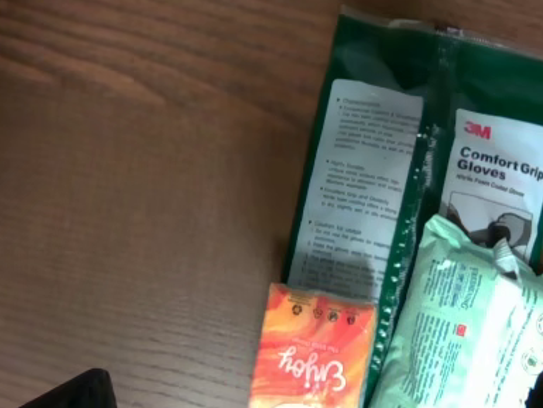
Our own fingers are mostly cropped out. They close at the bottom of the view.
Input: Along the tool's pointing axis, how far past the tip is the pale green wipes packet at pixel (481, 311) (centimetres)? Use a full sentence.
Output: The approach depth from the fingertips to the pale green wipes packet at pixel (481, 311) is about 10.7 centimetres.
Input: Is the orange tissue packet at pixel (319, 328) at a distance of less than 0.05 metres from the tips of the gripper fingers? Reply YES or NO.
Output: NO
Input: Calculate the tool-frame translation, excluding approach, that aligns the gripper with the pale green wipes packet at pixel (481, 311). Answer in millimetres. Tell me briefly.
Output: It's 77 millimetres right and 54 millimetres down.
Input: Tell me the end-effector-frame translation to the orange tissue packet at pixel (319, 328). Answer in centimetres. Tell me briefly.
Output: Move 0.1 centimetres right, 5.5 centimetres down and 9.5 centimetres forward.
